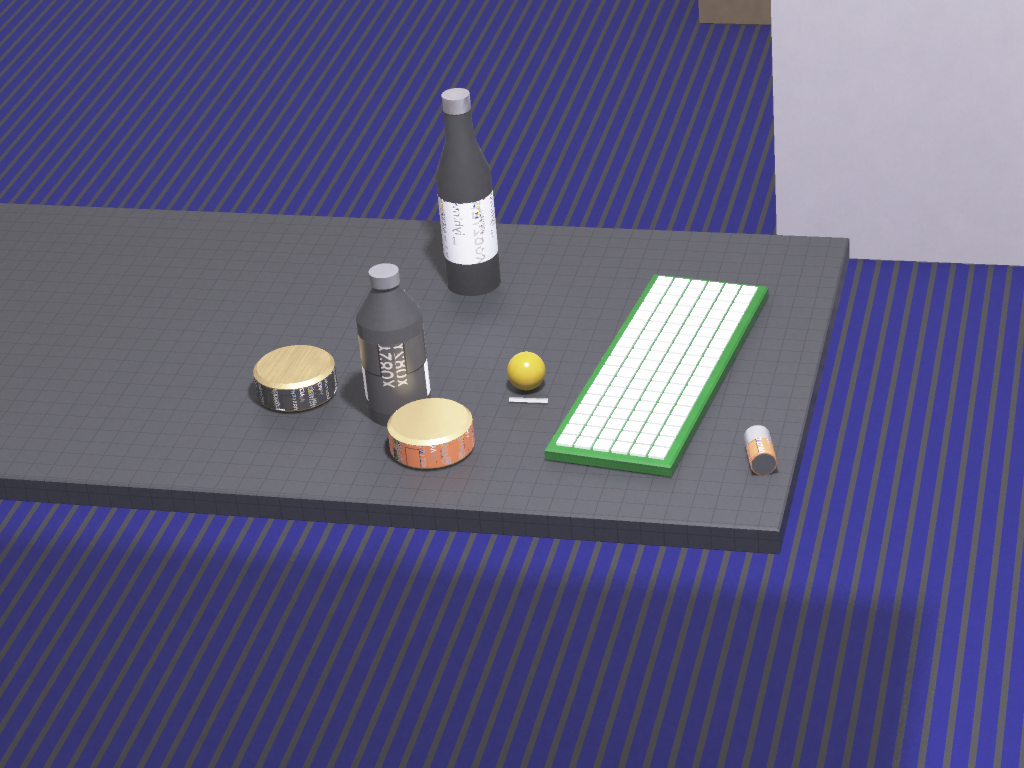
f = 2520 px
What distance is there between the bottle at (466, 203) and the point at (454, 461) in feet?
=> About 1.2 ft.
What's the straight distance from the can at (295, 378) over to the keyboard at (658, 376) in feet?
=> Around 1.2 ft.
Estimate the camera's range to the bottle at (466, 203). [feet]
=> Approximately 8.9 ft.
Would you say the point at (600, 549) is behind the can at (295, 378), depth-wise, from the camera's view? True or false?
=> True.
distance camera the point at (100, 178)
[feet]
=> 17.1 ft from the camera.
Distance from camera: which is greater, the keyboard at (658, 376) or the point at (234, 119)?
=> The point at (234, 119) is the farther one.
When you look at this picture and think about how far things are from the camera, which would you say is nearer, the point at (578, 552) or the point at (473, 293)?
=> The point at (473, 293), I think.
